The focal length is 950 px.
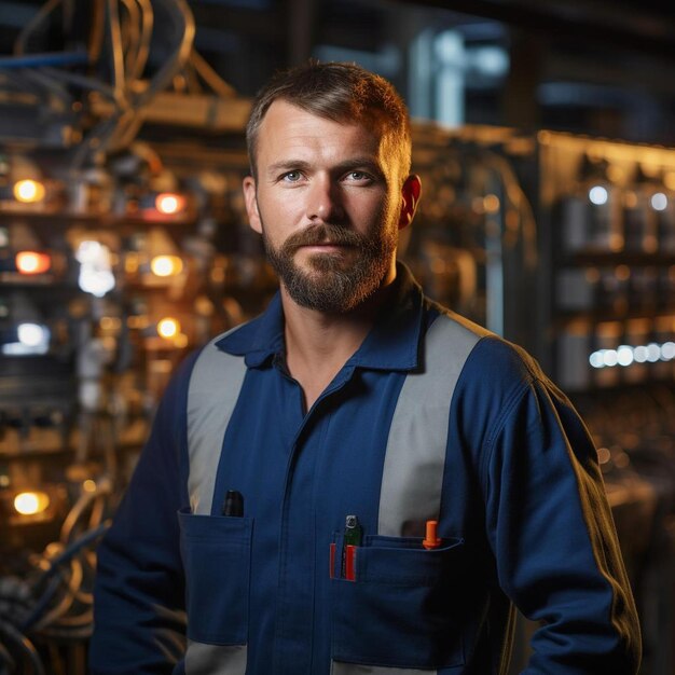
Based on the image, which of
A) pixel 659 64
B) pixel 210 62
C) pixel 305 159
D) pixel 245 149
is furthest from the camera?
pixel 659 64

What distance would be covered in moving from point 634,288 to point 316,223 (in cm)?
228

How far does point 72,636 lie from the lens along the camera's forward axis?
79.7 inches

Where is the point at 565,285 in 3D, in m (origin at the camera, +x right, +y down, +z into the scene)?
(0.74, -0.17, 3.08)

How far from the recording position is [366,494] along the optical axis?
4.24ft

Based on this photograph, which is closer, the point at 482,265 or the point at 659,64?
the point at 482,265

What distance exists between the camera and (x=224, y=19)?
4.93 metres

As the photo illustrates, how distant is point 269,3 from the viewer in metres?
5.23

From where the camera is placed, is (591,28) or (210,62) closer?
(591,28)

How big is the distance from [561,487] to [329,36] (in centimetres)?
554

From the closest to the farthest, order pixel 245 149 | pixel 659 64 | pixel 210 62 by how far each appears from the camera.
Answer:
pixel 245 149 → pixel 210 62 → pixel 659 64

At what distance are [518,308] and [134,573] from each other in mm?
1819

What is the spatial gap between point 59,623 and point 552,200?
1.95 metres

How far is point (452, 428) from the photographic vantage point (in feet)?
4.17

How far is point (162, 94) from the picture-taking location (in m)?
2.31

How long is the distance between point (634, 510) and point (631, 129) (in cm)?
543

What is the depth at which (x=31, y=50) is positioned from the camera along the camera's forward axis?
2328mm

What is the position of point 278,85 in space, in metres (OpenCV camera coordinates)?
(-0.09, -0.36, 1.38)

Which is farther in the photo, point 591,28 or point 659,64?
point 659,64

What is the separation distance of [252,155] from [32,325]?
2.89ft

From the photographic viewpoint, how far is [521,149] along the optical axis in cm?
304

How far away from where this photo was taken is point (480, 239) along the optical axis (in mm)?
2986

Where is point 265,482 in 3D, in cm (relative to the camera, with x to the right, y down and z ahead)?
(-10, 21, 136)
